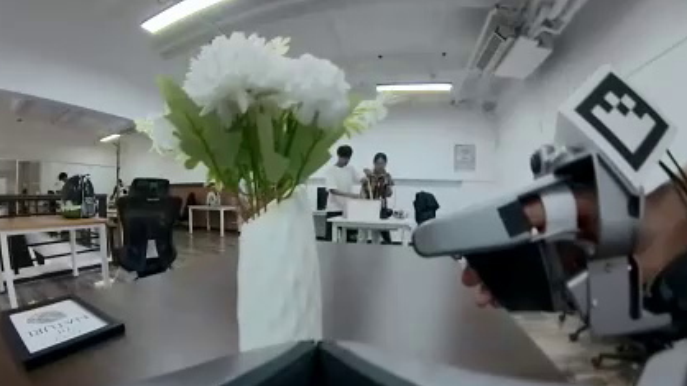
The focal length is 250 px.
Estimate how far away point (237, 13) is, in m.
2.61
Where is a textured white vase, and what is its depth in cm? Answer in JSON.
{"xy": [280, 286], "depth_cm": 17.2}
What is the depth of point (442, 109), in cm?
437.0
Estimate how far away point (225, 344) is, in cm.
31.6
